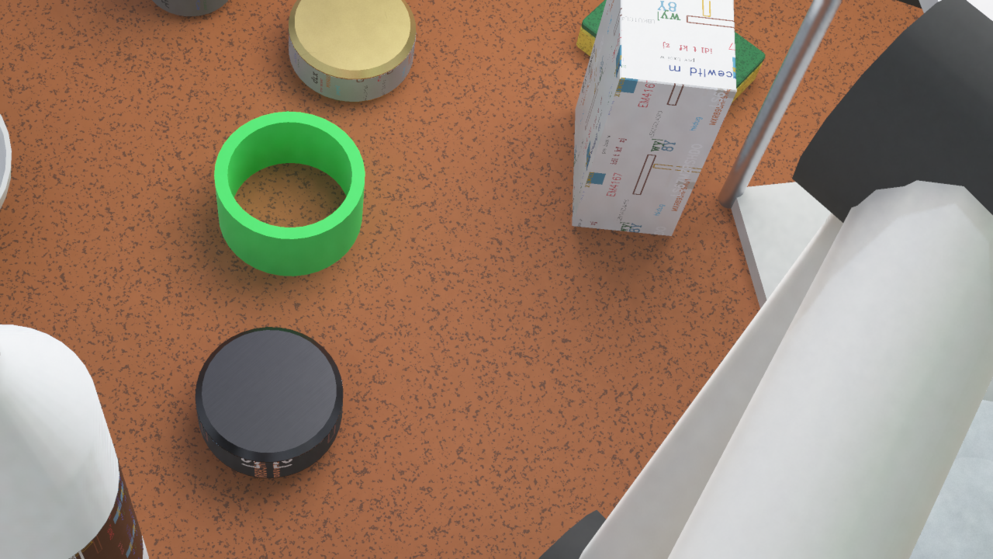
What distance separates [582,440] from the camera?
0.888m

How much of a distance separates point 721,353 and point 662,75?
0.663 ft

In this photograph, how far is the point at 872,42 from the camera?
1.060 meters

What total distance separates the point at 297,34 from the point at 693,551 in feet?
2.197

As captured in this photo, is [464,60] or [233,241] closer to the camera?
[233,241]

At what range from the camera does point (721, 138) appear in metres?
1.005

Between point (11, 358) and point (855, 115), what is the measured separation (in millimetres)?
345

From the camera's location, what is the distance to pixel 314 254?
899 mm

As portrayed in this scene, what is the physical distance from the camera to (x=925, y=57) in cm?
38.8

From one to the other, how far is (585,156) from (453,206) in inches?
3.72

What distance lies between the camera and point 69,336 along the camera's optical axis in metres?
0.881

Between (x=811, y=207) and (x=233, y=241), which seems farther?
(x=811, y=207)

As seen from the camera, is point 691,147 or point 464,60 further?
point 464,60

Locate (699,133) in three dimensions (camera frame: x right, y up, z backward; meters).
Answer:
(0.119, 0.085, -0.856)

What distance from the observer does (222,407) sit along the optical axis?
2.737 feet

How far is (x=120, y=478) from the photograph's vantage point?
2.262 ft

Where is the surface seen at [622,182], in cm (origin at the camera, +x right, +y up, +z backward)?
(7.8, 6.0, -90.8)

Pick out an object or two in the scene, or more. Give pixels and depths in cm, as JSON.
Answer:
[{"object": "can", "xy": [269, 402], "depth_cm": 83.9}]
